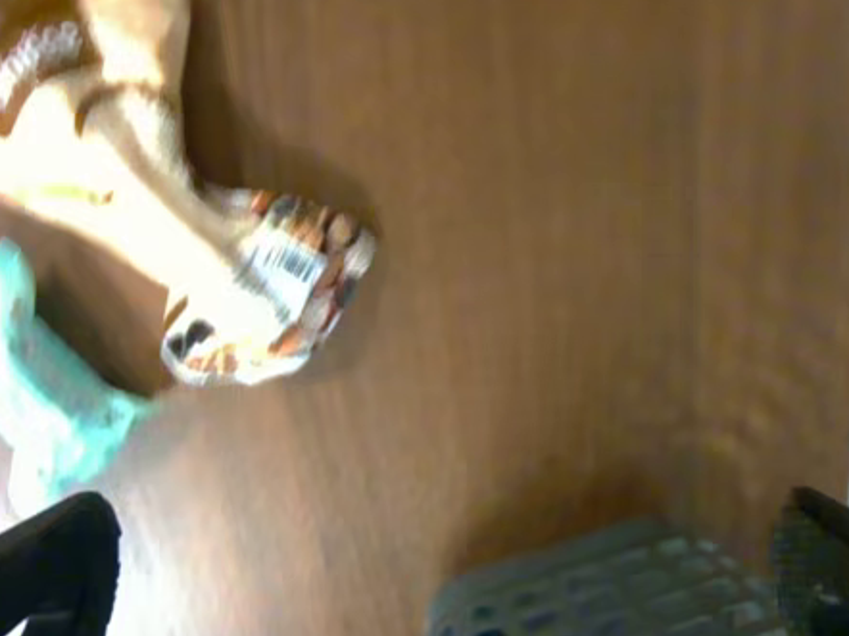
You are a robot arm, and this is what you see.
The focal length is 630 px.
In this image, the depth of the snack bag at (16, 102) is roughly 10 inches.
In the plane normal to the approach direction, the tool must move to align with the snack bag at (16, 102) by 7 inches left and 1 inch up.
